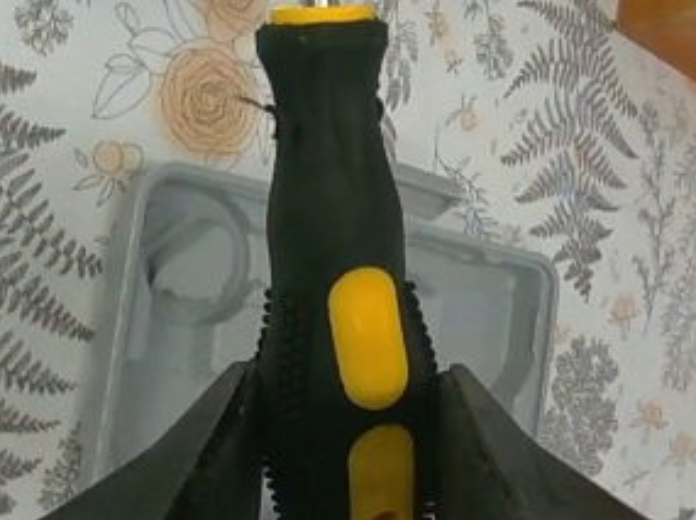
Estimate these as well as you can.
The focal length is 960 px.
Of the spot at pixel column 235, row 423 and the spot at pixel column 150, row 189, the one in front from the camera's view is the spot at pixel column 235, row 423.
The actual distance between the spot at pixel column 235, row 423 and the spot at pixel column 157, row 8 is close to 237 mm.
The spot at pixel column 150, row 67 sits 320 mm from the camera.
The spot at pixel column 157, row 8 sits 322 mm from the camera.
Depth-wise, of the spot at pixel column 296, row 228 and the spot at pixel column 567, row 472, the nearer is the spot at pixel column 567, row 472.
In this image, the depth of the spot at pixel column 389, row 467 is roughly 128 mm.
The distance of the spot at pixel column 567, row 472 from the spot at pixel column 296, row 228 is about 49 mm.
